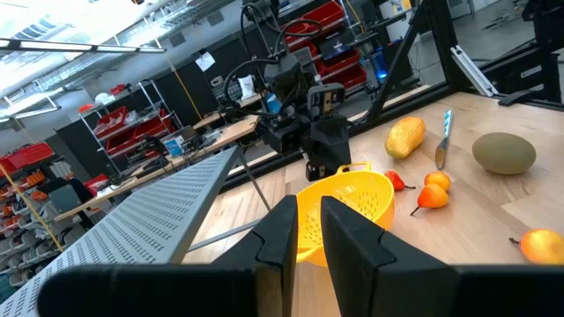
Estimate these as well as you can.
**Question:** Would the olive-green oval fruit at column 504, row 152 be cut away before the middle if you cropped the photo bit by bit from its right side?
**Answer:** Yes

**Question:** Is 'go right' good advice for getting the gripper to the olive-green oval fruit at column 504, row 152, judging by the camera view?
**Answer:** Yes

